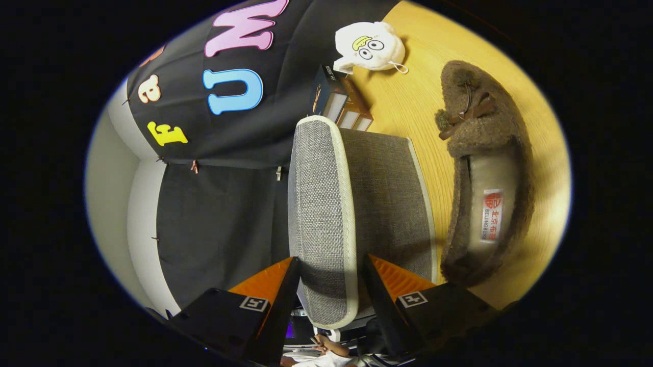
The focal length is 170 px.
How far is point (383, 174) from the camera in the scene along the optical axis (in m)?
0.192

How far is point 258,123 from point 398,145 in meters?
0.840

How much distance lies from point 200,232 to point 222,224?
0.679 ft

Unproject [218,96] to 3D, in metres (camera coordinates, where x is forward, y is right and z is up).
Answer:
(0.547, -0.552, 0.525)

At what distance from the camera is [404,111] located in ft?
0.844

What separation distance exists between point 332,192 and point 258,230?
1086 millimetres

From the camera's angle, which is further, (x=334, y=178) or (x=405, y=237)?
(x=405, y=237)

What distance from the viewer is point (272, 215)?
1105 millimetres

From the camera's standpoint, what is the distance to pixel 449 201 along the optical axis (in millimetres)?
183

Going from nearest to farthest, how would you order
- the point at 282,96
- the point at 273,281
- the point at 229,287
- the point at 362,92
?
1. the point at 273,281
2. the point at 362,92
3. the point at 282,96
4. the point at 229,287

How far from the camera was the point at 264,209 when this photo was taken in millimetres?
1106

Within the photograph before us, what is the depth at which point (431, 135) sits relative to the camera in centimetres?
20.7

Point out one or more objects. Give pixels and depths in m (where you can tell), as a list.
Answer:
- grey woven storage box [387,204]: 0.180 m
- brown fuzzy shoe [484,178]
- wooden table [419,97]: 0.213 m
- black cloth wall [219,214]: 0.988 m
- white plush toy [370,47]

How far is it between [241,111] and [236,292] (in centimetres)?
92.1

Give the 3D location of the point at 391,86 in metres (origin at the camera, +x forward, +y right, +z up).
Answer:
(0.277, 0.131, 0.257)

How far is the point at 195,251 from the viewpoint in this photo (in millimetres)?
808

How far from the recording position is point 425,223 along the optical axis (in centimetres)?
19.4

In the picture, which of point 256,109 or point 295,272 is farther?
point 256,109
